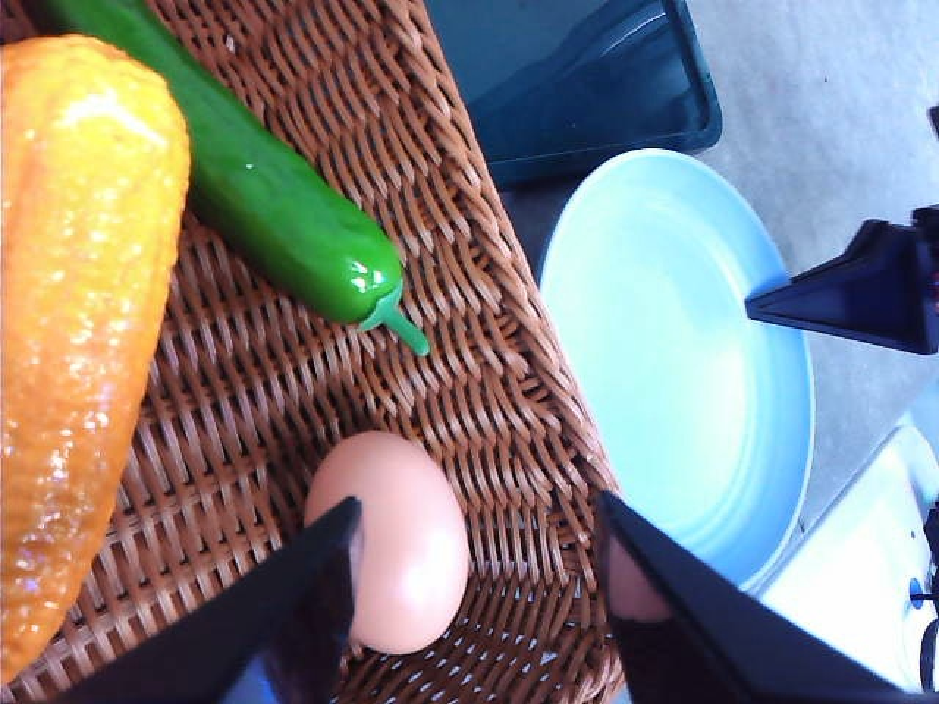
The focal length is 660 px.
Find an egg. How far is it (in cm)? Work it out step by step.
Position in the image: (413, 571)
Opposite edges: (353, 435), (431, 643)
Size in the image = √((431 - 353)² + (643 - 435)²) = 222 px
Real size ≈ 6.0 cm
Distance from the camera = focal length × real size / size in the image = 660 × 6.0 / 222 = 17.8 cm
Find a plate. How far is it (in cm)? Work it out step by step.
Position in the image: (699, 392)
Opposite edges: (614, 159), (774, 558)
Size in the image = √((774 - 614)² + (558 - 159)²) = 430 px
Real size ≈ 20.9 cm
Distance from the camera = focal length × real size / size in the image = 660 × 20.9 / 430 = 32.1 cm
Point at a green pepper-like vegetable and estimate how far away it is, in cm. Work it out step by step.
Position in the image: (304, 235)
Opposite edges: (195, 210), (269, 133)
Size in the image = √((269 - 195)² + (210 - 133)²) = 107 px
Real size ≈ 3.0 cm
Distance from the camera = focal length × real size / size in the image = 660 × 3.0 / 107 = 18.5 cm
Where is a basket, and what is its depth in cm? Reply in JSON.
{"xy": [258, 385], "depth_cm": 20.2}
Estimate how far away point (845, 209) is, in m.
0.498
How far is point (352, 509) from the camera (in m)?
0.118
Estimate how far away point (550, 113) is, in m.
0.316
